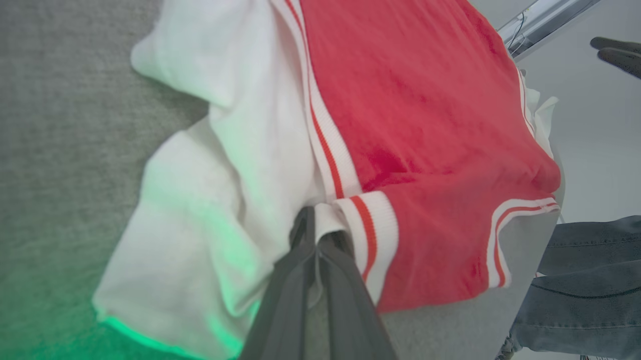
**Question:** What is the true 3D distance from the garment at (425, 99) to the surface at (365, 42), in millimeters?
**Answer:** roughly 49 mm

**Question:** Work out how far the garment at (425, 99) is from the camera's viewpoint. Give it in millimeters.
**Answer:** roughly 142 mm

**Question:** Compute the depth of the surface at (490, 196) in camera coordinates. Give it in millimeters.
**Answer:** roughly 160 mm

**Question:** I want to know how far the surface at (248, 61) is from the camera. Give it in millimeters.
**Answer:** roughly 75 mm

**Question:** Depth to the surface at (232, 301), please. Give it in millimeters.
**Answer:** roughly 63 mm

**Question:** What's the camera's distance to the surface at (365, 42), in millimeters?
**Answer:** roughly 124 mm

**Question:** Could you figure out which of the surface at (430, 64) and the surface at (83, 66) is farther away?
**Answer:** the surface at (430, 64)

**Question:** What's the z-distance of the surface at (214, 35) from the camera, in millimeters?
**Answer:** roughly 72 mm

